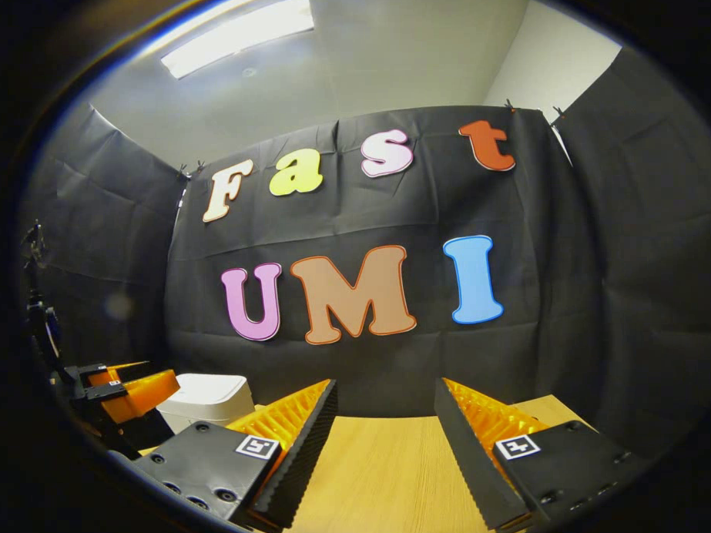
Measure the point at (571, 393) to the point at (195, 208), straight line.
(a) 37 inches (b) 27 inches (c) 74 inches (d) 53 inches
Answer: c
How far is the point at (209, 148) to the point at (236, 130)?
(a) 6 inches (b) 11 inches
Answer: b
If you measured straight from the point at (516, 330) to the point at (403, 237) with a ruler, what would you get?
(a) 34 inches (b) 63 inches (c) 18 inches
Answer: c
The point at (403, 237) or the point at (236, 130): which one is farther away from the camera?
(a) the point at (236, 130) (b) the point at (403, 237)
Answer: a
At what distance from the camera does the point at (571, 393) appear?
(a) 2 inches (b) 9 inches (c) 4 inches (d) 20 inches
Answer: d
